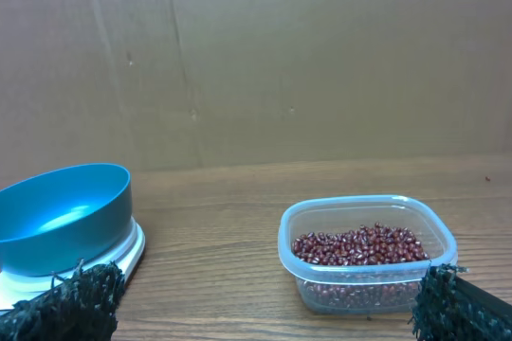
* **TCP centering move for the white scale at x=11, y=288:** 27.7 centimeters left, then 17.8 centimeters down
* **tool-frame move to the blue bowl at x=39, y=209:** 30.7 centimeters left, then 14.3 centimeters down, then 26.6 centimeters forward
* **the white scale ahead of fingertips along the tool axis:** 16.7 centimeters
